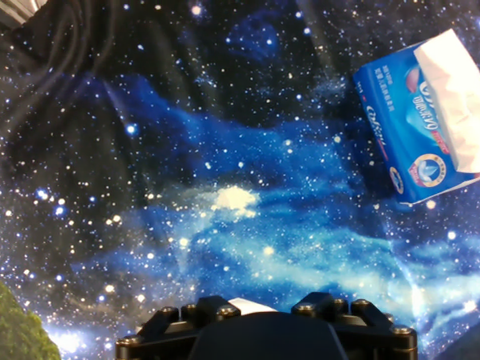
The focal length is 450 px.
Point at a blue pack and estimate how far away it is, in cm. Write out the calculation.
Location: (390, 81)
Endpoints: (396, 52), (451, 189)
Apparent size = √((451 − 396)² + (189 − 52)²) = 148 px
True size ≈ 13.6 cm
Distance = focal length × true size / apparent size = 450 × 13.6 / 148 = 41.4 cm
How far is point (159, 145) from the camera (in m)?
0.448
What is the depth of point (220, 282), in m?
0.451
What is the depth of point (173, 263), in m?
0.448
